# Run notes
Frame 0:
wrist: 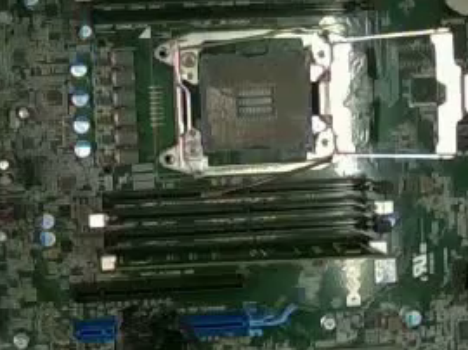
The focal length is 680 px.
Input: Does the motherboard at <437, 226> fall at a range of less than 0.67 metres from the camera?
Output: Yes.
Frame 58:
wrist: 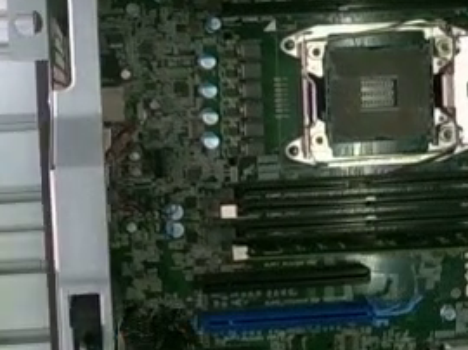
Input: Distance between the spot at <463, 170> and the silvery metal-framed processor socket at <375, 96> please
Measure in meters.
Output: Approximately 0.063 metres.
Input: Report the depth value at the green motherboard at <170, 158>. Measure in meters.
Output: Approximately 0.361 metres.
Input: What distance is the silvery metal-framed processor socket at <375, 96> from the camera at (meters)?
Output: Approximately 0.376 metres.
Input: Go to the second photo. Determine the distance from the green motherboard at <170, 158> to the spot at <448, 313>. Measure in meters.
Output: Approximately 0.173 metres.
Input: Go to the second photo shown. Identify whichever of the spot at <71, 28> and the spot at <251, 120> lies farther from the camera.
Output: The spot at <251, 120>.
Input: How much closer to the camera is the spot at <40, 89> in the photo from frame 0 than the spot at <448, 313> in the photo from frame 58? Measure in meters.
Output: 0.053 metres.
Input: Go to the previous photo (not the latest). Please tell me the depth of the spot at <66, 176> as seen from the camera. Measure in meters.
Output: Approximately 0.351 metres.
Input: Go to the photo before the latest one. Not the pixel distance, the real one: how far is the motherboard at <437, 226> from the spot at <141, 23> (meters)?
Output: Approximately 0.193 metres.
